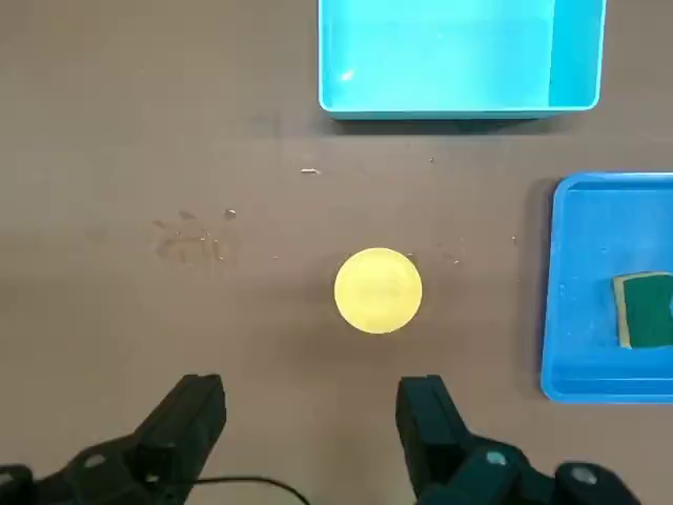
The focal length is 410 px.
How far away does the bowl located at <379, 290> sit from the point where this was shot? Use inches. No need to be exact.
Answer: about 22 in
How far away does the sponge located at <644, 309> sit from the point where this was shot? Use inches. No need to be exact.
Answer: about 22 in
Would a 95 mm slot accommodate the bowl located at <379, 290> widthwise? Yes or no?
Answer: no
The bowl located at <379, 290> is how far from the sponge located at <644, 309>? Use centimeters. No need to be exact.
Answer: about 37 cm
